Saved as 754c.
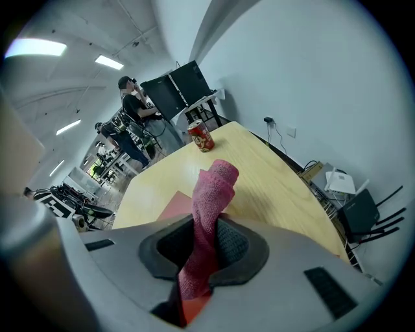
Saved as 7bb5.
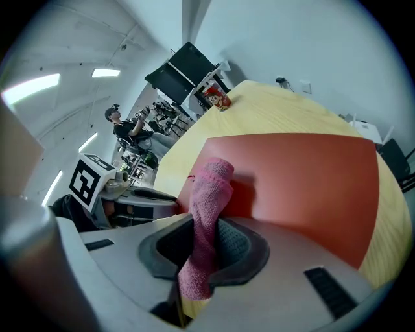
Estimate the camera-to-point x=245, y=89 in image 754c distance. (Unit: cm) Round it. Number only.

90

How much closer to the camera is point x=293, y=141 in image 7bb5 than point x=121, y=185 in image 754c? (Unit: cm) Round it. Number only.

238

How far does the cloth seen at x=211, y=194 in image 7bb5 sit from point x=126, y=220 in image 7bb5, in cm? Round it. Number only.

15

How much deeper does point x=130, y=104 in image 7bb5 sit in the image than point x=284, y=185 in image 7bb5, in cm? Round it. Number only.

320

